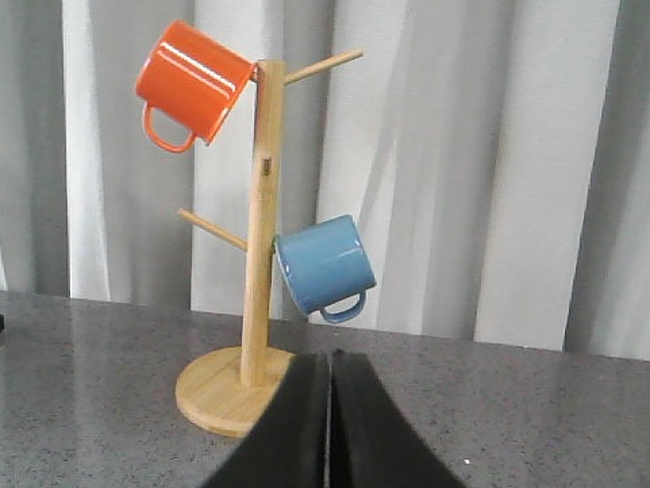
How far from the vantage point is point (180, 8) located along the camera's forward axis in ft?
2.186

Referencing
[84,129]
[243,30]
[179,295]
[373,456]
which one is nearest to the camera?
[373,456]

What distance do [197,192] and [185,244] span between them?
0.072m

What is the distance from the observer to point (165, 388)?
1.943 ft

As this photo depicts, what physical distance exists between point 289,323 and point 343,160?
0.627 feet

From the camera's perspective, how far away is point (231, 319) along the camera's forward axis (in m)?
0.727

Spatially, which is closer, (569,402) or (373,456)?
(373,456)

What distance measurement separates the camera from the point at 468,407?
60.5 centimetres

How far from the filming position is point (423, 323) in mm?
734

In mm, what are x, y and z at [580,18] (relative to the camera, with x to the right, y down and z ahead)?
(228, -201, 597)

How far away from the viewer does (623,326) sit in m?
0.709

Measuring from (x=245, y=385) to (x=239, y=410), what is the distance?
3.7 centimetres

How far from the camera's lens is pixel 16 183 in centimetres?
72.0

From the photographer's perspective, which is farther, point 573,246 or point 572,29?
point 573,246

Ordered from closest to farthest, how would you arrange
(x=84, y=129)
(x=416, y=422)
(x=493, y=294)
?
(x=416, y=422) → (x=84, y=129) → (x=493, y=294)

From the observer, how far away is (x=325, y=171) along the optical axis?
68.2 centimetres

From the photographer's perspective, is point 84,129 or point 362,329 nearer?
point 84,129

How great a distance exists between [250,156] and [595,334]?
1.364 feet

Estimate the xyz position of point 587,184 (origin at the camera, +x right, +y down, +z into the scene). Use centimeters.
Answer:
(25.5, -5.8, 64.9)

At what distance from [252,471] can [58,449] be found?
1.590ft

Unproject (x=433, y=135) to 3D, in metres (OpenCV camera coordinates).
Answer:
(0.107, -0.106, 0.655)

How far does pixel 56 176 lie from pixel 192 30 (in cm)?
33.2

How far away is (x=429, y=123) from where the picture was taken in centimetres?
64.8
